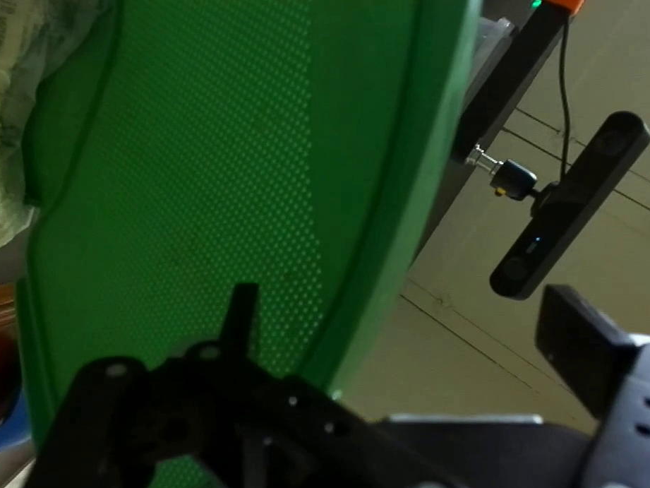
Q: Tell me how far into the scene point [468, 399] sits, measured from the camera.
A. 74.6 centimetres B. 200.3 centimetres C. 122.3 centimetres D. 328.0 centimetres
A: C
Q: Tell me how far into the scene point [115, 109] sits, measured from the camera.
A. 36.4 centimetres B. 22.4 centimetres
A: B
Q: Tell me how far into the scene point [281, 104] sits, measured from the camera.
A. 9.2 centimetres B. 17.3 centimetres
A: B
